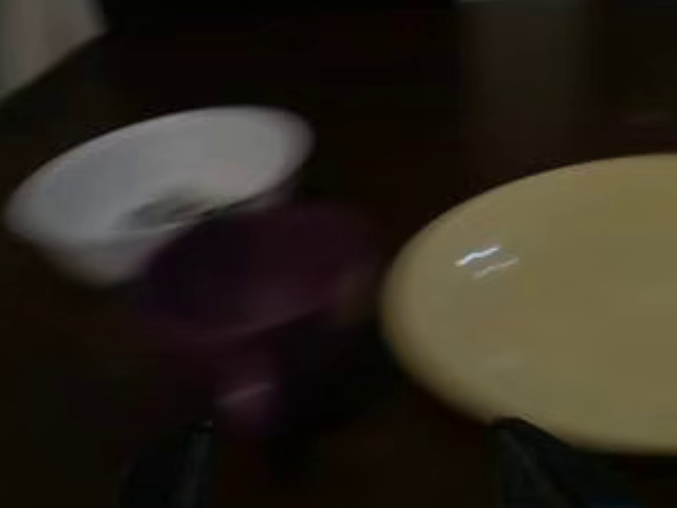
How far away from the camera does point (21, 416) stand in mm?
383

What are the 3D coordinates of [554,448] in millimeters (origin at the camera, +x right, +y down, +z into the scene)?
(22, 20, 96)

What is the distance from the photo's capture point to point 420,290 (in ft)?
1.283

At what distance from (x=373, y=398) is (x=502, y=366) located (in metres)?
0.052

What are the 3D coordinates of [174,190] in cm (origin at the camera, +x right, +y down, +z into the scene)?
(-9.5, -3.6, 52.5)

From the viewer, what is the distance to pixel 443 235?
1.395 feet

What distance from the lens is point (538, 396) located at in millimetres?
333

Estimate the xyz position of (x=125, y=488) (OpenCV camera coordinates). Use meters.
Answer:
(-0.021, 0.023, 0.086)

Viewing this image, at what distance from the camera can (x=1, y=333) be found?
1.465ft

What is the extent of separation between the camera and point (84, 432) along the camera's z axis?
14.39 inches

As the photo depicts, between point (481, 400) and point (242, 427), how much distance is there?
9.0 centimetres

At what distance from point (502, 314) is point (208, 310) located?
0.393ft

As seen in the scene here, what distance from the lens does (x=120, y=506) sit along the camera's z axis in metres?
0.083

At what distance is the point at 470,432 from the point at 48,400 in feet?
0.601

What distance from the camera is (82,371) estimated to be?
15.97 inches

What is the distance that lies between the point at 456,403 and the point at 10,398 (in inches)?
7.86

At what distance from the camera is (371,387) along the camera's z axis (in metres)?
0.372

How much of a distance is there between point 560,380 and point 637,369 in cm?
2.8
